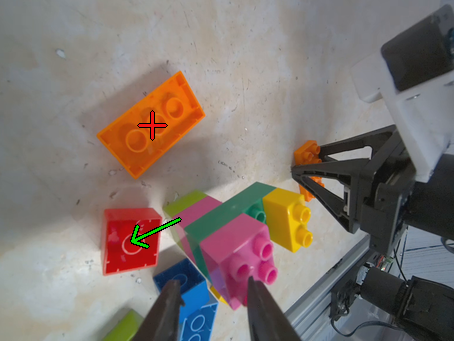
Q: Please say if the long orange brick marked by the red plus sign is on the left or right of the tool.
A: left
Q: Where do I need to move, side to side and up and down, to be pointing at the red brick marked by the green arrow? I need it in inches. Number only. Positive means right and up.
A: (-1.8, 0.0)
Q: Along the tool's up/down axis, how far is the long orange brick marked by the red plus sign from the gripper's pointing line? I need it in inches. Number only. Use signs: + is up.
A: 2.3
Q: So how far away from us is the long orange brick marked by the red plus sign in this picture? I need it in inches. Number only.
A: 4.9
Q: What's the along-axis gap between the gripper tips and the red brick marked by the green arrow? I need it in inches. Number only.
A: 1.1
